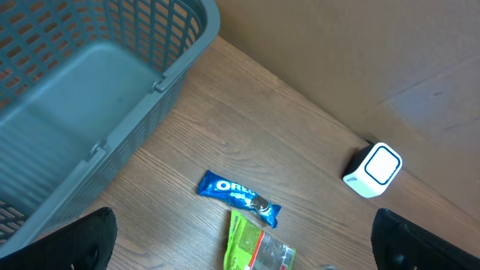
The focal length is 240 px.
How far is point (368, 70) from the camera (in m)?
0.55
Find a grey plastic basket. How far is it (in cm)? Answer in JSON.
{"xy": [99, 56], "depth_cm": 54.8}
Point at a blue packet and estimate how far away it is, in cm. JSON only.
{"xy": [217, 187], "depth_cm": 51.6}
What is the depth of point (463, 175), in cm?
63.5
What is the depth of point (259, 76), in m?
0.68
